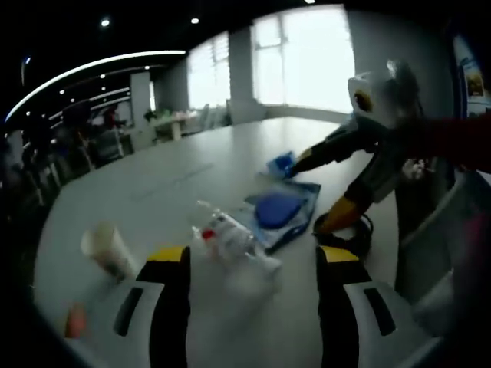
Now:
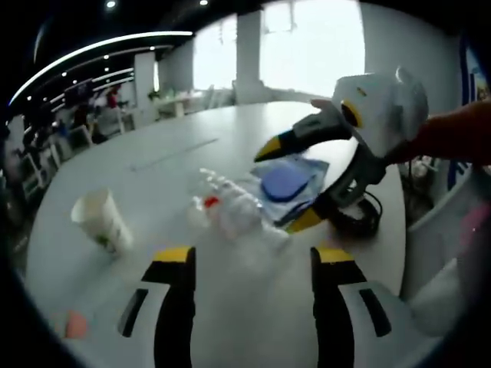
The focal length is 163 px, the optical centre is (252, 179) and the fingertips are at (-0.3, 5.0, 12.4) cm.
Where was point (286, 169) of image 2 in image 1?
[278, 194]
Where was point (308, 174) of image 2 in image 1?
[301, 198]
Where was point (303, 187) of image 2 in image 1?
[295, 212]
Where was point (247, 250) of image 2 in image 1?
[241, 279]
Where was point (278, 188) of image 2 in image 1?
[270, 215]
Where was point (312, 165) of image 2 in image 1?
[305, 188]
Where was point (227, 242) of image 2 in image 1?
[223, 271]
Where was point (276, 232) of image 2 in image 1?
[267, 261]
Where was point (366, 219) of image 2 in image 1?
[357, 238]
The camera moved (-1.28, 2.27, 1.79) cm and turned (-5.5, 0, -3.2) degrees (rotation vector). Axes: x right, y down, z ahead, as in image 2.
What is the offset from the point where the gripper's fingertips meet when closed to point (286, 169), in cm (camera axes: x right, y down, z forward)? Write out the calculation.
Same point in image 1: (278, 194)
Lens distortion: small
With the camera's turn undone = (278, 194) rotated by (5.5, 0, 3.2) degrees = (277, 180)
Disparity in y = 180 - 169 = 11 px
Pixels from centre = 180 - 179 = 1 px
Depth = (focal length * move down - pixels from centre * move ahead) / disparity = (163 * 2.27 - 1 * 1.79) / 11 = (370.01 - 1.79) / 11 = 368.22 / 11 = 33.5 cm
Right of the camera ≈ 7.1 cm
Down from the camera ≈ -2.2 cm
From the fingertips = (right, down, depth) - fingertips = (7.1, -2.2, 33.5) - (-0.3, 5.0, 12.4) = (7.4, -7.2, 21.1) cm
Between the fingers? no
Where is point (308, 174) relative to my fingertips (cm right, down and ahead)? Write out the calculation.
Same point in image 1: (301, 198)
Lens distortion: too large to triangulate
Depth ≈ 32.0 cm
Right of the camera ≈ 11.5 cm
Down from the camera ≈ -1.1 cm
From the fingertips = (right, down, depth) - fingertips = (11.5, -1.1, 32.0) - (-0.3, 5.0, 12.4) = (11.8, -6.1, 19.6) cm
Between the fingers? no
